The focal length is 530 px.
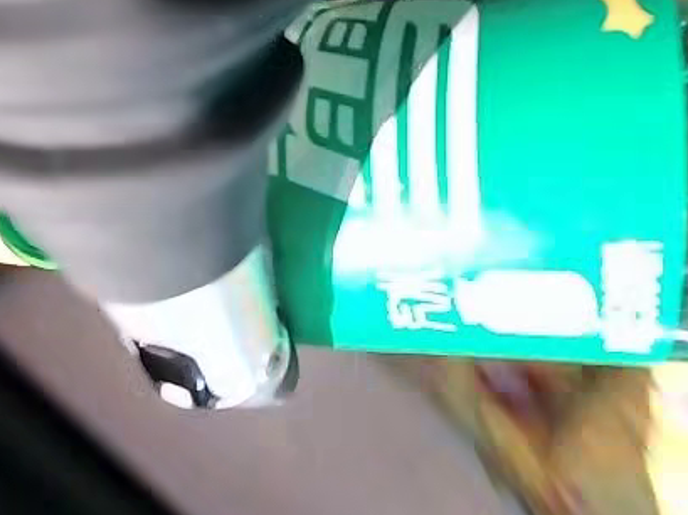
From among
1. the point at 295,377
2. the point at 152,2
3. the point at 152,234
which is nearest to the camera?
the point at 152,2

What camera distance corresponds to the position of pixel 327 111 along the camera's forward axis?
0.298ft

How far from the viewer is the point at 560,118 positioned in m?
0.081

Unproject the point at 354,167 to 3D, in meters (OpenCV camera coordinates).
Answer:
(0.002, -0.015, 0.090)

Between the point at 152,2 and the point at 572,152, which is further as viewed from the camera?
the point at 572,152

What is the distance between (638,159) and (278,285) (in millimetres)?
63

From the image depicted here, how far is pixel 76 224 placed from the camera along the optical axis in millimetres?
66

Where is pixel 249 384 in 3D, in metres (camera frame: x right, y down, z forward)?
(-0.017, 0.023, 0.099)

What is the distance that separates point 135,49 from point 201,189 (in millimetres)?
19

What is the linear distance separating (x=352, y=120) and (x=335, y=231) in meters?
0.019

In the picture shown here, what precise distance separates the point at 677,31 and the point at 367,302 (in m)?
0.065

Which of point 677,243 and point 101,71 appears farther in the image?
point 677,243

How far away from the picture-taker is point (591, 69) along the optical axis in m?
0.080

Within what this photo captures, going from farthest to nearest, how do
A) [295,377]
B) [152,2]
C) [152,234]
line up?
[295,377] > [152,234] > [152,2]

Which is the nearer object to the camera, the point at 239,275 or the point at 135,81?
the point at 135,81

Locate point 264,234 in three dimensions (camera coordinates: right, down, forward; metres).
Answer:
(-0.013, -0.004, 0.088)

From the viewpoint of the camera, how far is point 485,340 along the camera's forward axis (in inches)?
3.73

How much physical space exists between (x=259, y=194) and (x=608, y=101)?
5.4 centimetres

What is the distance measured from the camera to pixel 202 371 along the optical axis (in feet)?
0.311

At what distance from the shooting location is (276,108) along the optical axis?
0.066m

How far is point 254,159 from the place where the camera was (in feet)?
0.220

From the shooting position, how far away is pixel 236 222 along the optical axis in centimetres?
7.4

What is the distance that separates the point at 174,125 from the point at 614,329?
7.5cm
